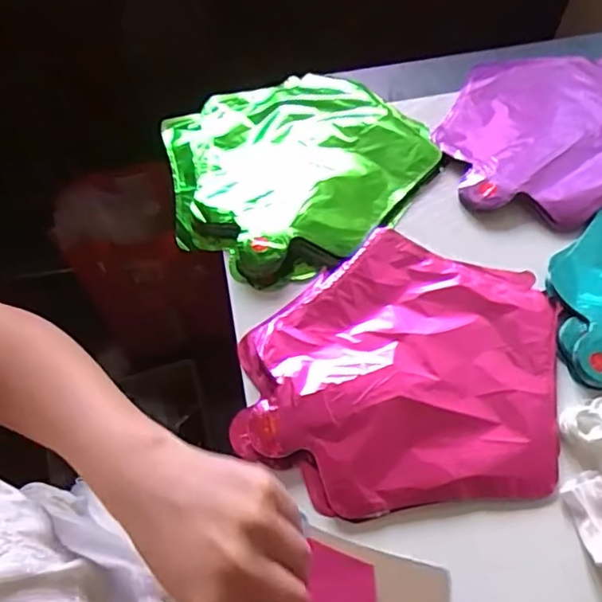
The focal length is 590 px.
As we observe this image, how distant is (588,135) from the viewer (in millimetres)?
597

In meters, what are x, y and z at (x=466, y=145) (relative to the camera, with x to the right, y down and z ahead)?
(0.163, -0.153, 0.578)

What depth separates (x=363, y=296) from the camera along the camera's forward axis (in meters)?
0.503

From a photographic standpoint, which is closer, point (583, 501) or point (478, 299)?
point (583, 501)

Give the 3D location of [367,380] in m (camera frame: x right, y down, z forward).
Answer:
(0.052, 0.062, 0.458)

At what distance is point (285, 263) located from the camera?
52.6cm

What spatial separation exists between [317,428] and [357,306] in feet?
0.379

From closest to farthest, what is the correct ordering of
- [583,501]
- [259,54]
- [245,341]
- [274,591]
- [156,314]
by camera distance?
1. [274,591]
2. [583,501]
3. [245,341]
4. [259,54]
5. [156,314]

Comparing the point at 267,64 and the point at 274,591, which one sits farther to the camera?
the point at 267,64

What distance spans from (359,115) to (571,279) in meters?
0.272

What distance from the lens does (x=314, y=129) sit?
2.003ft

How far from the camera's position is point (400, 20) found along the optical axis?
0.959 meters

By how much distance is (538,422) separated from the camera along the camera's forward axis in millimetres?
446

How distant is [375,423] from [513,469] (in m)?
0.105

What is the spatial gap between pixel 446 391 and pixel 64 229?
0.948m

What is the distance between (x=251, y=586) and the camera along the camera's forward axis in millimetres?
275

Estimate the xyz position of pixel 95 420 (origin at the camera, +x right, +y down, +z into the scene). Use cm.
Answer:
(-11.9, 6.9, 34.0)

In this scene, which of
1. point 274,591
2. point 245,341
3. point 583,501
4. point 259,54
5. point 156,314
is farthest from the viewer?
point 156,314

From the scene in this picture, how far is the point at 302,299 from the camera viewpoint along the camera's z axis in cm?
50.5

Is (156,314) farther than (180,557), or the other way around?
(156,314)

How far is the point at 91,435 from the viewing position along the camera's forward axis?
336mm

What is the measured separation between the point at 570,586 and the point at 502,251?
10.82 inches

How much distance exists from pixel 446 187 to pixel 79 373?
0.381m
